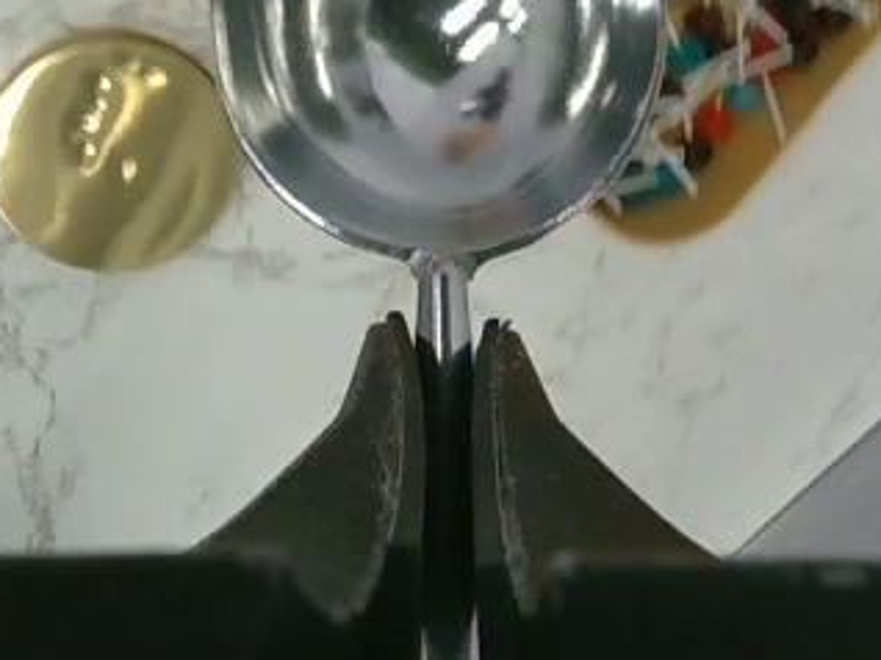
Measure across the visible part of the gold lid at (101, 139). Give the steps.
Actual size ≈ 8.2 cm
Endpoints: (61, 39), (151, 263)
Size in pixels = √((151 − 61)² + (263 − 39)²) = 241 px
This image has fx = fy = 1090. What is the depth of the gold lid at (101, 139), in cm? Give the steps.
Distance = focal length × actual size / size in pixels = 1090 × 8.2 / 241 = 37.1 cm
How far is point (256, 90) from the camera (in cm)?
12.4
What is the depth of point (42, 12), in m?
0.350
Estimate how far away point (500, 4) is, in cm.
12.0
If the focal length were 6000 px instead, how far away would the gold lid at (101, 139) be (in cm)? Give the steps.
Distance = focal length × actual size / size in pixels = 6000 × 8.2 / 241 = 204.1 cm
